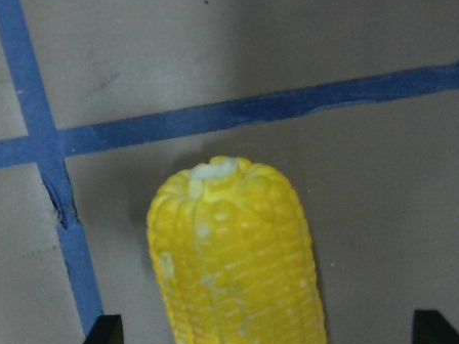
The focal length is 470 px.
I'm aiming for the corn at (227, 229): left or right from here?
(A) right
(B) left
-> B
